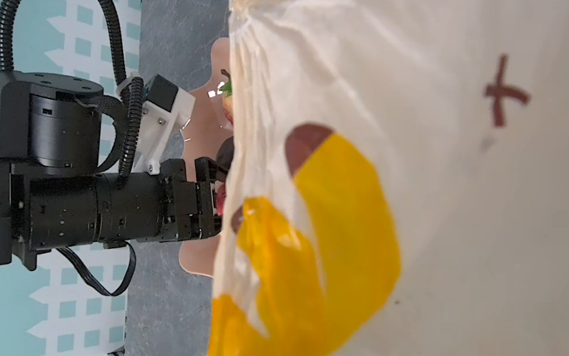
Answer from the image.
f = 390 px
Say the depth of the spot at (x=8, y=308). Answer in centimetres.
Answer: The distance between the lens and the spot at (x=8, y=308) is 63 centimetres.
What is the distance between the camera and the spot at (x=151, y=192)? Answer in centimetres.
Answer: The distance between the lens and the spot at (x=151, y=192) is 31 centimetres.
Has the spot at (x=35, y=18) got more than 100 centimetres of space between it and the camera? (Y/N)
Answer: N
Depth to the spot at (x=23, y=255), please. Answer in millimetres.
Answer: From the viewpoint of this photo, the spot at (x=23, y=255) is 269 millimetres away.
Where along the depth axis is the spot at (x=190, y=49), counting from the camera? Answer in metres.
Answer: The camera is separated from the spot at (x=190, y=49) by 0.58 metres.
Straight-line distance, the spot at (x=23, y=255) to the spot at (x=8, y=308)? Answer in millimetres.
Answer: Straight-line distance, the spot at (x=23, y=255) to the spot at (x=8, y=308): 490 millimetres.
